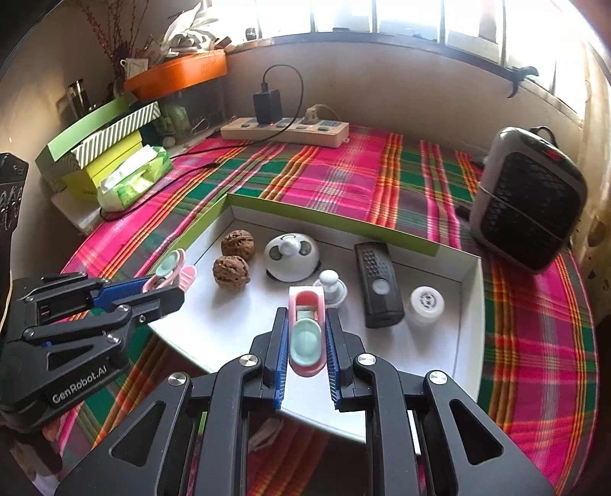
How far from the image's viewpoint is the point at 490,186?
0.523 feet

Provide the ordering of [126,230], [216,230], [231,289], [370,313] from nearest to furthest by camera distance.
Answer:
[370,313] < [231,289] < [216,230] < [126,230]

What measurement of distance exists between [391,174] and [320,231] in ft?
0.55

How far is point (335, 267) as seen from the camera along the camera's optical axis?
195mm

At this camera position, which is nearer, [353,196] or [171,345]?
[171,345]

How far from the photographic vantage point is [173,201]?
0.29 meters

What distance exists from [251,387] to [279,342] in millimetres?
24

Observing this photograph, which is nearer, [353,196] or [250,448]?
[250,448]

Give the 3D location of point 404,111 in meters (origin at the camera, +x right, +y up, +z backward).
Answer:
(0.208, 0.299, -0.389)

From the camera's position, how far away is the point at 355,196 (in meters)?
0.26

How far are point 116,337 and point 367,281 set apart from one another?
154mm

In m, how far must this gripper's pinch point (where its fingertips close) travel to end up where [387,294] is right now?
0.06

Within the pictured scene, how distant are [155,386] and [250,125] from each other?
0.45m

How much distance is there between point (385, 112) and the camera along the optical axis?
408mm

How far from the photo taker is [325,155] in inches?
13.23

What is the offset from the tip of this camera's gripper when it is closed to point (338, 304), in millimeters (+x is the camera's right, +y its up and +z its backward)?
(23, 3, -32)

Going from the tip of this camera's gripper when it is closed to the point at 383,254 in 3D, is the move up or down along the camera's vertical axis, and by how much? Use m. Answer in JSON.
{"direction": "up", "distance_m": 0.037}

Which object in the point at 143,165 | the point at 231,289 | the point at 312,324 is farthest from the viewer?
the point at 143,165

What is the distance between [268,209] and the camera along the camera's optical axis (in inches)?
8.39

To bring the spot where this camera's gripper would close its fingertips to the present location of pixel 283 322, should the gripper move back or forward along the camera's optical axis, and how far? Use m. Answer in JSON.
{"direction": "back", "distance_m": 0.024}

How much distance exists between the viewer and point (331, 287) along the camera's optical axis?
0.16 meters

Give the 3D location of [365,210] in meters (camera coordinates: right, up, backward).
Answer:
(0.066, 0.049, -0.245)

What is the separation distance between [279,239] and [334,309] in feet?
0.30

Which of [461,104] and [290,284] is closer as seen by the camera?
[290,284]

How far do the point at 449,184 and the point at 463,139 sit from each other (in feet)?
0.67

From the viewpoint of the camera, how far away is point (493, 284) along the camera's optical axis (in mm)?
170

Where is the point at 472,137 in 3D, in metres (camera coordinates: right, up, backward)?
(0.351, 0.247, -0.348)
